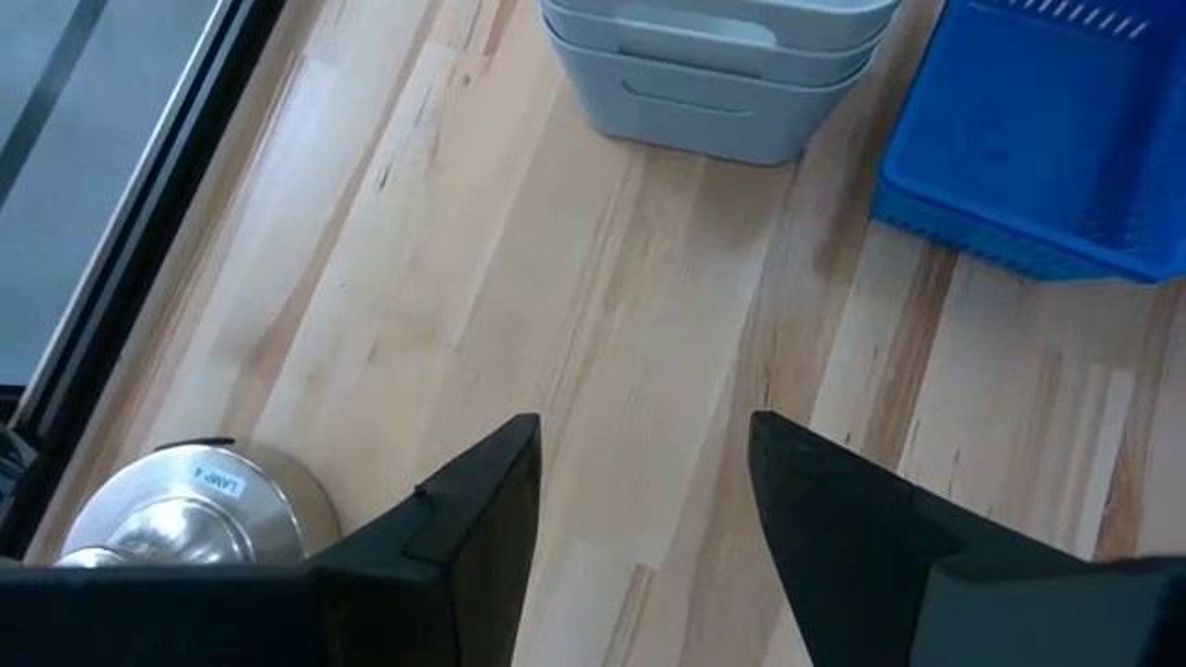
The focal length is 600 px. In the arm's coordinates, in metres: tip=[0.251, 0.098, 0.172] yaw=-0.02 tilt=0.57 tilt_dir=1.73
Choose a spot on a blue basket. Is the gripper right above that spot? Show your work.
Blue basket: pixel (1031, 175)
Where the gripper would land: (664, 457)
Error right in the image ≈ 0.184 m
Error up in the image ≈ 0.135 m
Image right, in the arm's axes = (cos(yaw), sin(yaw)) = (cos(-0.02), sin(-0.02)) = (1.000, -0.020)
Image up, in the arm's axes = (-sin(yaw), cos(yaw)) = (0.020, 1.000)
Move = error right × image right + error up × image up = 0.184 × (1.000, -0.020) + 0.135 × (0.020, 1.000) = (0.187, 0.131) m
Target = tip + move = (0.251, 0.098) + (0.187, 0.131) = (0.438, 0.229) m
Distance to move = √(0.187² + 0.131²) = 0.228 m
Lined up (within 0.02 m)? 0.228 ≥ 0.02, so no
